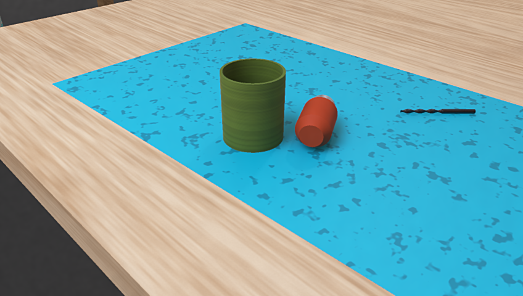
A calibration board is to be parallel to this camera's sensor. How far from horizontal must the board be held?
58 deg
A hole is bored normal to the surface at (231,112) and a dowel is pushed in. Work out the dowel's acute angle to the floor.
0 deg
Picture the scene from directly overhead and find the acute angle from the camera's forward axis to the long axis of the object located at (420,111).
90 deg
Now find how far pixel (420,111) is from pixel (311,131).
11.0 centimetres
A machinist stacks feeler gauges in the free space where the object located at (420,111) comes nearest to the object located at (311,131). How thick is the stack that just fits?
5.8 centimetres
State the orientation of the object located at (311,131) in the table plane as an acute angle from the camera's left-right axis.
74 deg
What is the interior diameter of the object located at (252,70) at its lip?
4.1 centimetres
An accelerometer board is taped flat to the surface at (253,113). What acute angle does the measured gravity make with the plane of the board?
0 deg
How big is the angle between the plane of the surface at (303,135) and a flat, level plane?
89 deg
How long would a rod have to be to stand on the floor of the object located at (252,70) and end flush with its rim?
4.9 centimetres
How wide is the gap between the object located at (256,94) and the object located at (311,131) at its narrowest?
0.9 centimetres
